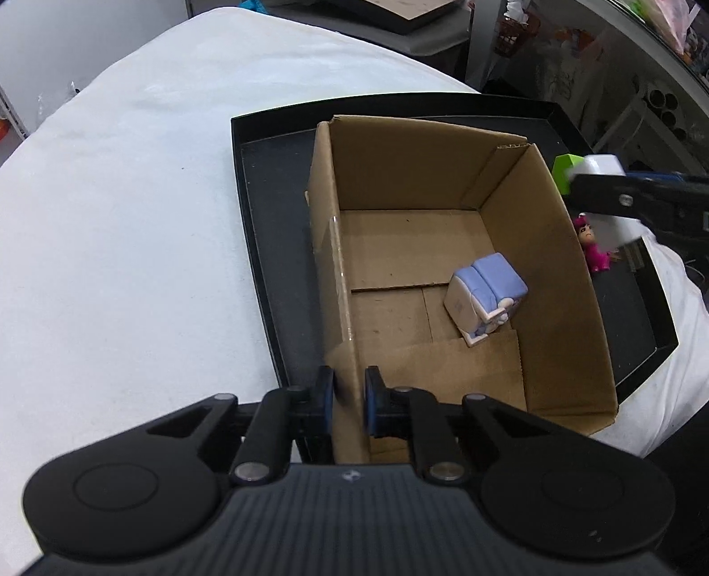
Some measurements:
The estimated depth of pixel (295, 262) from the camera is 253 mm.
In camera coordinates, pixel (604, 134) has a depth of 528 mm.
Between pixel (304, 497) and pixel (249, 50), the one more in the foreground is pixel (304, 497).
